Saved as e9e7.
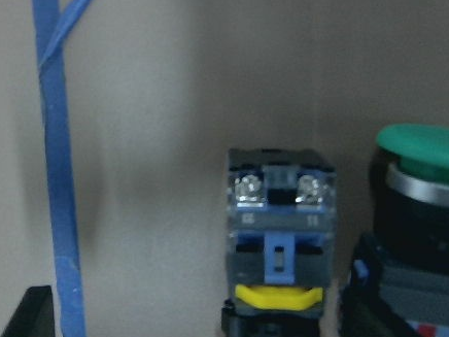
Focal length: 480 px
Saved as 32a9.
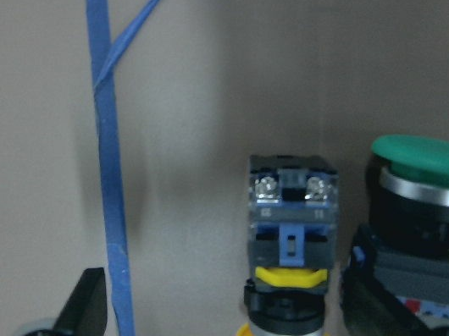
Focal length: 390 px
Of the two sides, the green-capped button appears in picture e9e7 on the right.
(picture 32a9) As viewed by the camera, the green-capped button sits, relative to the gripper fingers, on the right.
